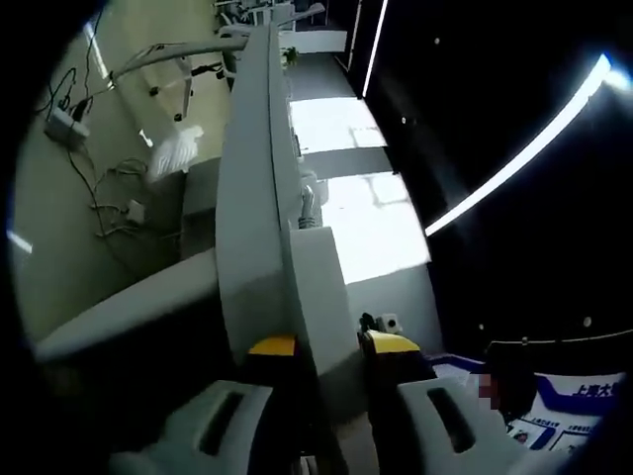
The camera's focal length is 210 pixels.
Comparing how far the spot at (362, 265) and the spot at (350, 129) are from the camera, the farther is the spot at (350, 129).
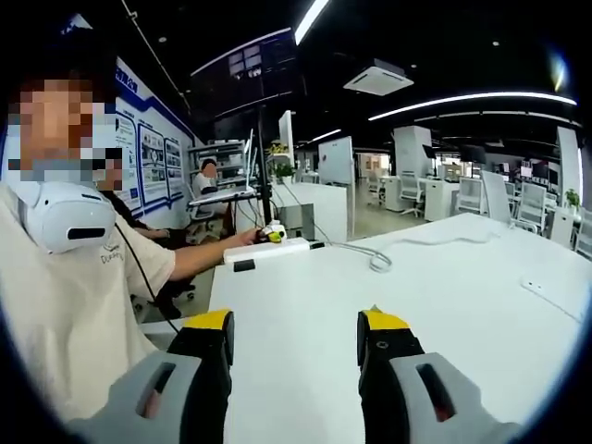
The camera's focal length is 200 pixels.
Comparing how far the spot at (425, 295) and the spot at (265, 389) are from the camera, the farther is the spot at (425, 295).
